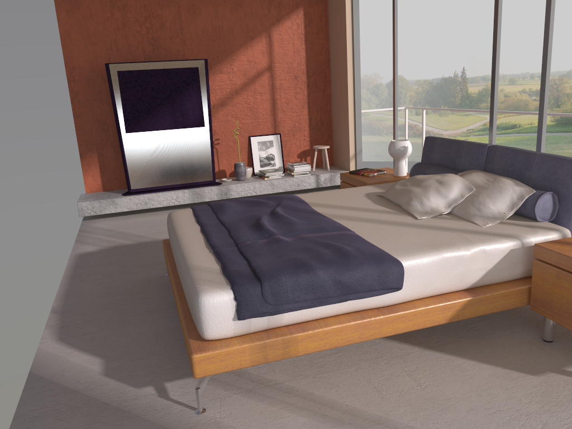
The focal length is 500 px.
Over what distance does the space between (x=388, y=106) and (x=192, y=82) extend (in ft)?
59.6

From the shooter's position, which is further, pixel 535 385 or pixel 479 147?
pixel 479 147

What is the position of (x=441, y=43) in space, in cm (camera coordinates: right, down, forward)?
(674, -742, 2146)

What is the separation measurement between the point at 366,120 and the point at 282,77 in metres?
17.3

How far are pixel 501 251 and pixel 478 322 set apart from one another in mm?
543

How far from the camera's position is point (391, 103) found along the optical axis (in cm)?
2290

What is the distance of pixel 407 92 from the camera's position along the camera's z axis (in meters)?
22.5

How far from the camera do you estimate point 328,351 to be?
2.82m

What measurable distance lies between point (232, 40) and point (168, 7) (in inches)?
34.9

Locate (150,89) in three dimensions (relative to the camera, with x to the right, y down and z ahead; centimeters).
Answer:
(-164, -152, 602)

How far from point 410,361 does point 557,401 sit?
70 centimetres

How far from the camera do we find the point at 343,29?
6.48 meters

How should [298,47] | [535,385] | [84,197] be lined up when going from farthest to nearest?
[298,47]
[84,197]
[535,385]

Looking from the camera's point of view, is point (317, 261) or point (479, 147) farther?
point (479, 147)

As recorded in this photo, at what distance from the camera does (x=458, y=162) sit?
13.1 ft

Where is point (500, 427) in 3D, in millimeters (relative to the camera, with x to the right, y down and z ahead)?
(925, 916, 2134)

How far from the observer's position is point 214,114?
22.0 ft

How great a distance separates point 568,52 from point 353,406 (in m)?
21.9

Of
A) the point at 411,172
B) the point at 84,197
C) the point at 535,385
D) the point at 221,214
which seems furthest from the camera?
the point at 84,197

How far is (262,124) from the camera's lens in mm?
6944

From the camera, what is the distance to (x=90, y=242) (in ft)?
17.1

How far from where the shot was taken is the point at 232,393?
2.48 m

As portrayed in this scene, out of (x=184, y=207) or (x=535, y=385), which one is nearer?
(x=535, y=385)
